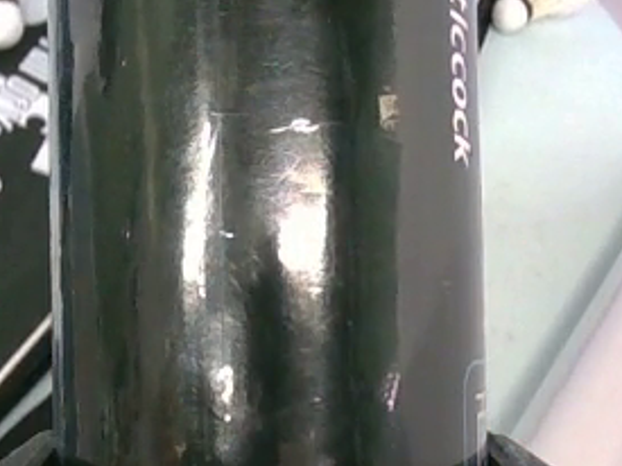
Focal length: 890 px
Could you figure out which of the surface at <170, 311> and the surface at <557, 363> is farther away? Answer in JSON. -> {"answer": "surface at <557, 363>"}
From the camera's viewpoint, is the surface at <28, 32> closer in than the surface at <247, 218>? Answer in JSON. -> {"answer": false}
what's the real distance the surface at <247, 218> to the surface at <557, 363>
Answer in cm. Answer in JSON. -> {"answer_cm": 41.3}
